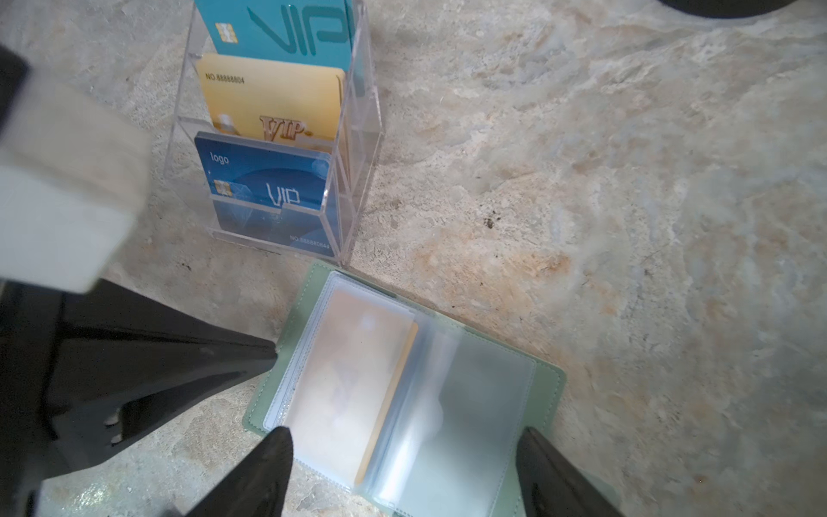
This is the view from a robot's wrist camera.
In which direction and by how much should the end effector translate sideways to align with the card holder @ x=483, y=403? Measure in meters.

0.047m right

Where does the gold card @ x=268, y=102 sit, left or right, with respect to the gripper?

left

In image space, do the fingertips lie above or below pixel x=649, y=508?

above

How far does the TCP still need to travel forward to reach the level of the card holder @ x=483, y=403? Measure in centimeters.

4.9cm

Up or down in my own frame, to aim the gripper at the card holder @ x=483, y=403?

down

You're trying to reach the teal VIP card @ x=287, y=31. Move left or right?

left

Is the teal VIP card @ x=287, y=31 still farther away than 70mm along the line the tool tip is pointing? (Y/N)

Y

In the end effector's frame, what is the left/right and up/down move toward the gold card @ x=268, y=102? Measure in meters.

0.069m left, 0.097m up

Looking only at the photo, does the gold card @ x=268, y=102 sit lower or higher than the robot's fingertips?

higher

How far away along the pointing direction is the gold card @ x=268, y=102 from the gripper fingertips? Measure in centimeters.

12.1cm

